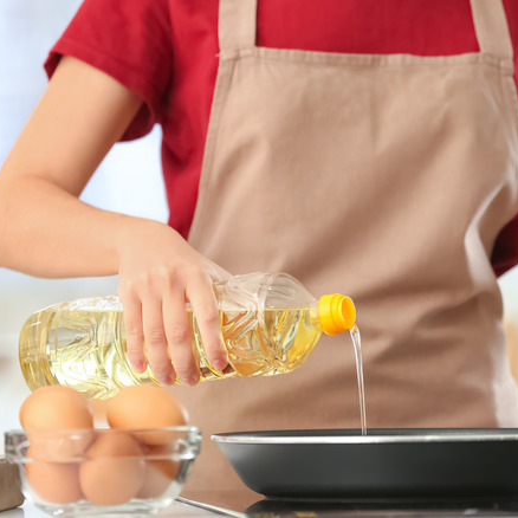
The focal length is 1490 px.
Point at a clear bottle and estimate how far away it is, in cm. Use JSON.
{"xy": [246, 335], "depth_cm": 119.1}
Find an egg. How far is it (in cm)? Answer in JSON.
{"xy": [146, 412], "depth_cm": 95.1}
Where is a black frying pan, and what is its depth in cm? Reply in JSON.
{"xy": [420, 460], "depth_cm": 93.9}
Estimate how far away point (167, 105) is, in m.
1.424
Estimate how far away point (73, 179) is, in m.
1.314
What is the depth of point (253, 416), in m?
1.328
